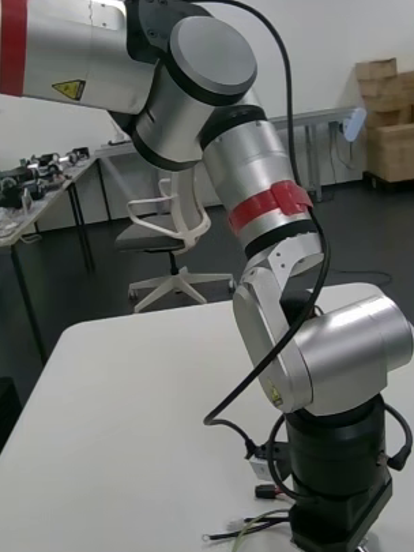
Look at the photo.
Query: Where along the depth axis is the spot at 115,21, counting from the camera?
Result: Around 43.2 cm.
Query: What depth does the camera see the spot at 352,509 at?
Result: Around 46.5 cm.
Query: Need the closer of the spot at 108,536 and the spot at 4,179 to the camera.
Result: The spot at 108,536.
Query: Quick one: depth of the spot at 18,119?
Result: Around 480.6 cm.
Query: Estimate depth: the spot at 188,485.
Result: Around 69.7 cm.
Query: How far into the scene is the spot at 233,329, counting from the camera?
Result: Around 111.8 cm.
Query: For the log: distance between the spot at 18,119 and the spot at 233,329?
Result: Around 434.9 cm.
